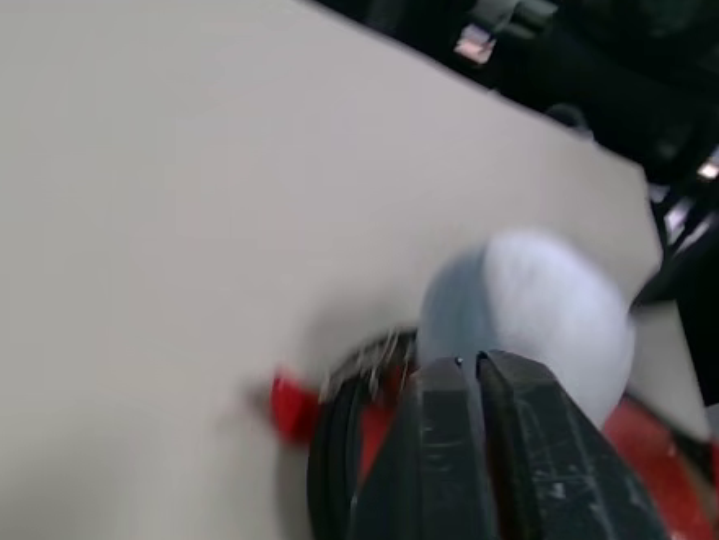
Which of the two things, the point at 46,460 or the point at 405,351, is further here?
the point at 405,351

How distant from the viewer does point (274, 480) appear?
0.664 feet

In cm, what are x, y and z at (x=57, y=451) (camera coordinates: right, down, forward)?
(-8.5, 5.2, 18.6)

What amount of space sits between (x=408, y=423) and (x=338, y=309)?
206mm

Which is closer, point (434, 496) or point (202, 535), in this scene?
point (434, 496)

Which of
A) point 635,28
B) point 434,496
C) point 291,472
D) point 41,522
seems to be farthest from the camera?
point 635,28

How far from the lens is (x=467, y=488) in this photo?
2.49 inches

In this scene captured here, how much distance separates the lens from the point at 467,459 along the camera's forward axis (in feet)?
0.219

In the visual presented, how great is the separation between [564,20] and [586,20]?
0.132ft

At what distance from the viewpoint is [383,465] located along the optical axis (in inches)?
2.76

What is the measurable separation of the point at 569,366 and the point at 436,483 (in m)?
0.108

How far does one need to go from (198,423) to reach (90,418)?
3.2cm

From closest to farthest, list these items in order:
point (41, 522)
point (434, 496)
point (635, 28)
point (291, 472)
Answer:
point (434, 496), point (41, 522), point (291, 472), point (635, 28)

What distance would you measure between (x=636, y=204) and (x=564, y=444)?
51.8 cm

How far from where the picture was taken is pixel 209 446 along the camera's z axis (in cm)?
20.4

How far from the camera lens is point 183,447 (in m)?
0.201

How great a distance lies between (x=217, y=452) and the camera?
8.02 inches

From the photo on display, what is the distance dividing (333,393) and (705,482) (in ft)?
0.504

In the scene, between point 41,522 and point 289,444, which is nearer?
point 41,522

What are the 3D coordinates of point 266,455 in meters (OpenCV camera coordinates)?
(-0.030, 0.061, 0.209)

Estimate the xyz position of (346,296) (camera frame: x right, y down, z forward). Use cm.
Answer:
(-0.5, 1.2, 28.9)

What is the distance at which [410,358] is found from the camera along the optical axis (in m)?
0.243

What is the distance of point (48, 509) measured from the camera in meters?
0.172
